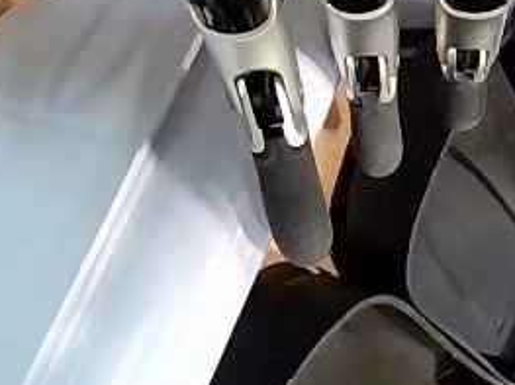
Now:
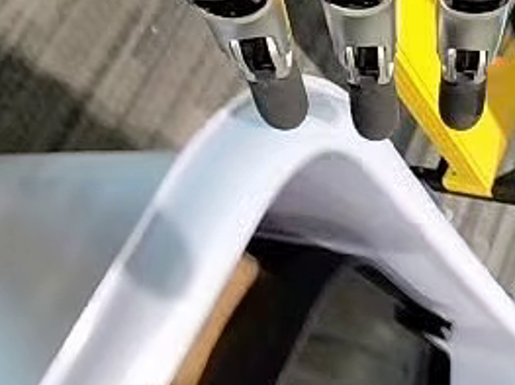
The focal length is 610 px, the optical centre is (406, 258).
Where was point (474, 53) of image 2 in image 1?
on the gripper
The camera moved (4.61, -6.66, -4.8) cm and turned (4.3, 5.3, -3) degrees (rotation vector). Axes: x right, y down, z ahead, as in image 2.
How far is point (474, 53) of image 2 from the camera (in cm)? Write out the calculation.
In image 1: it moves with the camera, so can't triangulate
Estimated depth ≈ 15.8 cm
